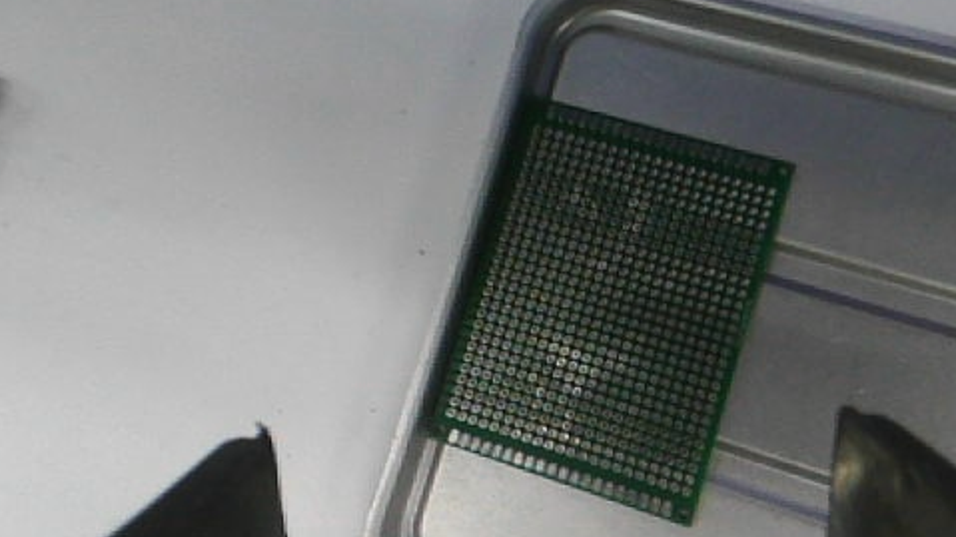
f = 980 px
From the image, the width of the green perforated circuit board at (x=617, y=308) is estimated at 6.3cm.
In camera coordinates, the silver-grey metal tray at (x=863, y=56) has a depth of 21.4cm.
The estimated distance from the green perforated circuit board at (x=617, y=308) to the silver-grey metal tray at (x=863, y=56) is 7.6cm.
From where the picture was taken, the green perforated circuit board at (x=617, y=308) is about 21.7cm away.
